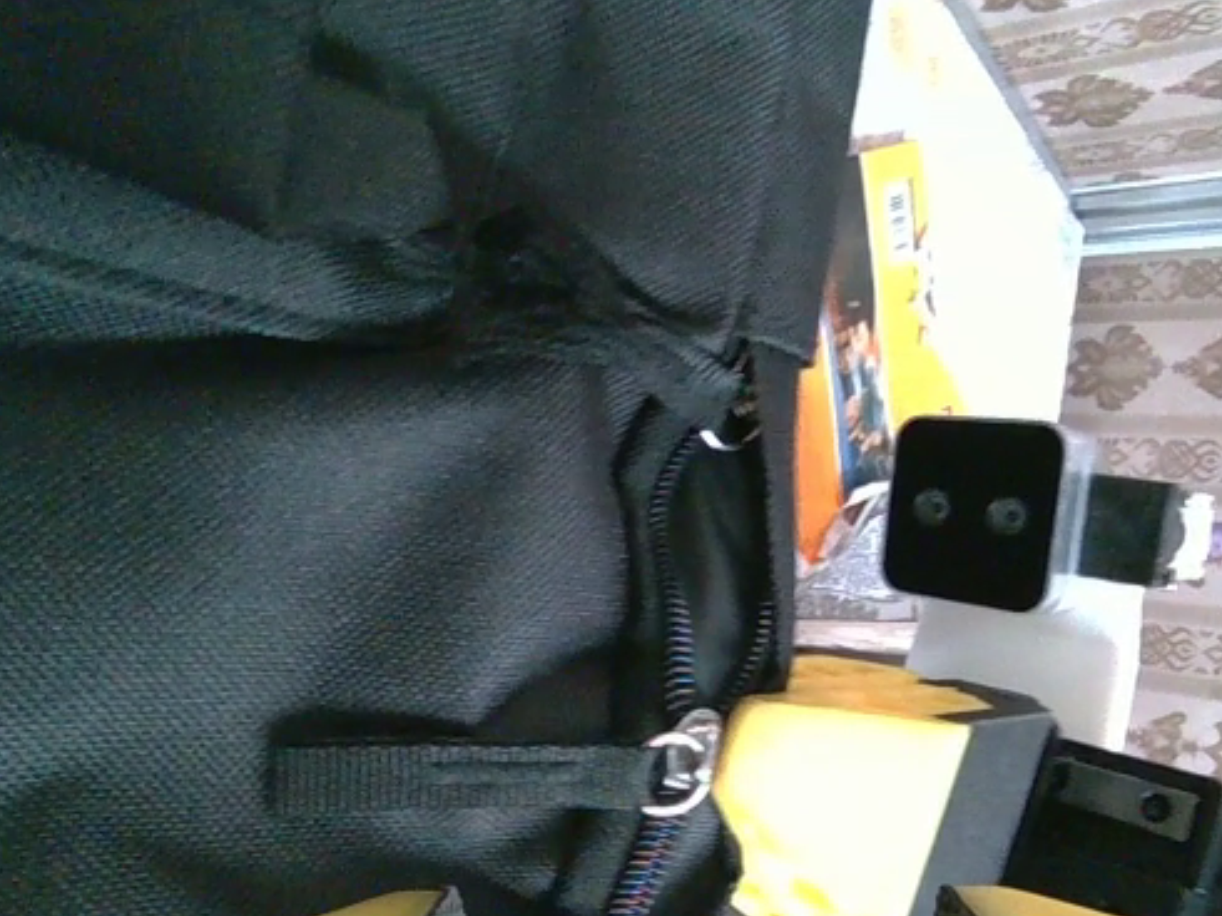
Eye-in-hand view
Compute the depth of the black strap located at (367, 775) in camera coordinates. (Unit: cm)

12.2 centimeters or so.

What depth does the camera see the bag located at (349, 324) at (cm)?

11.9 centimeters or so.

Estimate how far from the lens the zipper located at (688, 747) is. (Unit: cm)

The camera is 13.8 centimeters from the zipper located at (688, 747).

